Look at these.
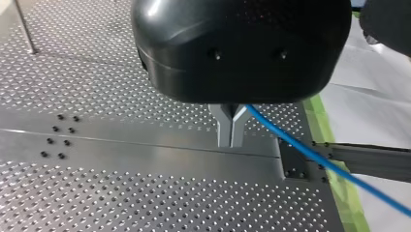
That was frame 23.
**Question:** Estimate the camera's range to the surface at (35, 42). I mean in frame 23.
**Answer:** 720 mm

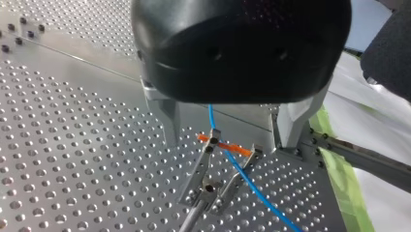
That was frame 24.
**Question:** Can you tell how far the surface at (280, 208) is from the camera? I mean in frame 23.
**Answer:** 534 mm

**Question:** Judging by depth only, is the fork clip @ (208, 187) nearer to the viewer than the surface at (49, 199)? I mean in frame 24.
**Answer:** yes

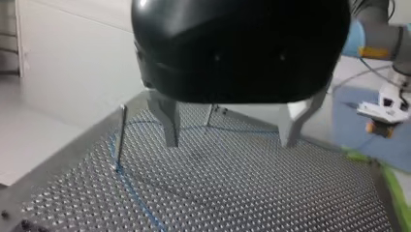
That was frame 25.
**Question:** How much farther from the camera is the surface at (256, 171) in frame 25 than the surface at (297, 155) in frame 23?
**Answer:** 142 mm

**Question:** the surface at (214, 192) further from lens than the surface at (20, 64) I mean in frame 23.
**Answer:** no

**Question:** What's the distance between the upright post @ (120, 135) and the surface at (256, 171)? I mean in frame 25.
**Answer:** 354 mm

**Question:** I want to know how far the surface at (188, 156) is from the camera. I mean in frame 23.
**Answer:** 573 mm

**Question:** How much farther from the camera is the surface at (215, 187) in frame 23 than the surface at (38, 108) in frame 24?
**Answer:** 185 mm

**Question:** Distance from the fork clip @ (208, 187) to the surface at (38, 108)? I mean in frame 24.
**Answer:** 267 mm

